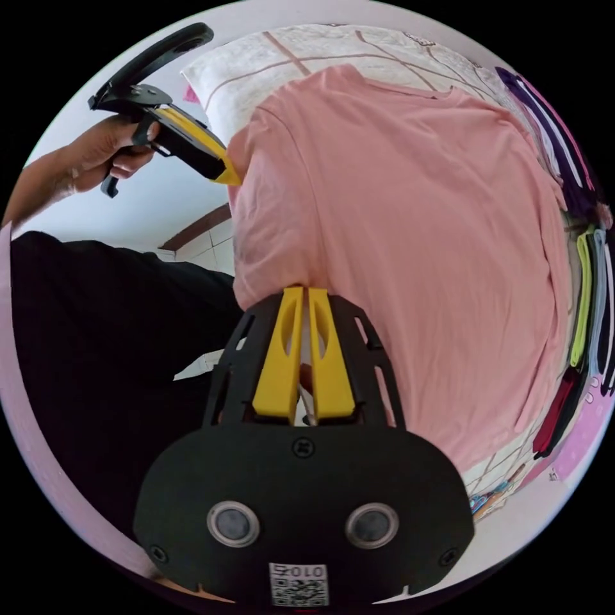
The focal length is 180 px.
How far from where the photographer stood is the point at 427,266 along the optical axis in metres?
0.160

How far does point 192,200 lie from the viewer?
2.117ft

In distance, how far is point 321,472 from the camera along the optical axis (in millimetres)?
39

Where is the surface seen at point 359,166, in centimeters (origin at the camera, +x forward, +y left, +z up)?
(15.2, -5.6, 16.3)

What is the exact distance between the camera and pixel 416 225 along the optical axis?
156 mm

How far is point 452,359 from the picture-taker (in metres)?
0.164

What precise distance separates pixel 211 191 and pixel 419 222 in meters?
0.905

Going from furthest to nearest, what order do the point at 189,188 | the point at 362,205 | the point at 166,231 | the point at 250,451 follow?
the point at 166,231 → the point at 189,188 → the point at 362,205 → the point at 250,451

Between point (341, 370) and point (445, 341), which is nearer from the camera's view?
point (341, 370)

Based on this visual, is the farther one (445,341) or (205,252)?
(205,252)

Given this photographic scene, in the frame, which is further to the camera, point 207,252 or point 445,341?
point 207,252

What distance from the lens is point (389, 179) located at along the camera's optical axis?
0.152 meters

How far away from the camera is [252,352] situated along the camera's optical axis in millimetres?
78

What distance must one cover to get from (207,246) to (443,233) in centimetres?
115.0

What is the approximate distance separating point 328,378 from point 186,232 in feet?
4.038

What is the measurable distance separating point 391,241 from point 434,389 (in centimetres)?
17.4

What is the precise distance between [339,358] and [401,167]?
22.1cm

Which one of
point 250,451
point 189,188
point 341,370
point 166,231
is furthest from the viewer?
point 166,231

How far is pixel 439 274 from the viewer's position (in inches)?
6.25

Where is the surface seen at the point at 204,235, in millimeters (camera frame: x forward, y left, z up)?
(943, 644, 494)

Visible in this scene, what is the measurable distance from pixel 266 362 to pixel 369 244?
14.6 centimetres

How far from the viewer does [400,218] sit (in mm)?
157

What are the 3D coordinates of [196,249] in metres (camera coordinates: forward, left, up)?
(0.958, 0.700, 0.411)
